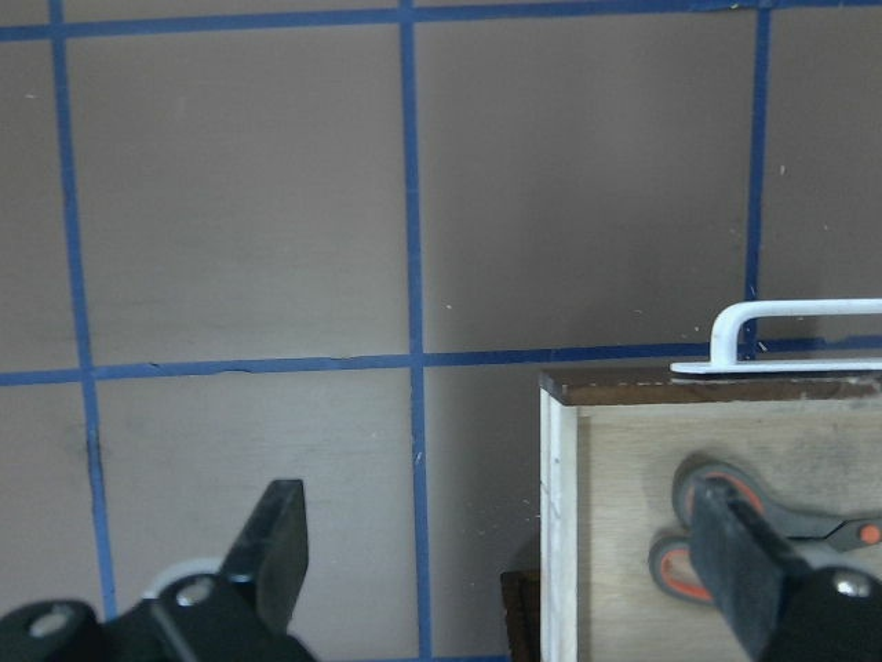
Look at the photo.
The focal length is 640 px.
(1) alignment move for the handle seen at <726, 324>? Give it in cm. Round it. Reply in plain English.
Solution: The offset is 12cm right and 1cm up.
(2) What 3D move, in the hand's own frame, puts the fingertips on the scissors seen at <844, 534>? Give it in cm. Round it. Reply in plain English.
Solution: The move is 20cm right, 11cm down and 18cm forward.
(3) Is the handle seen at <726, 324> beyond where the jaws end up after a 9cm advance along their pointing direction? (Y/N)
Solution: Y.
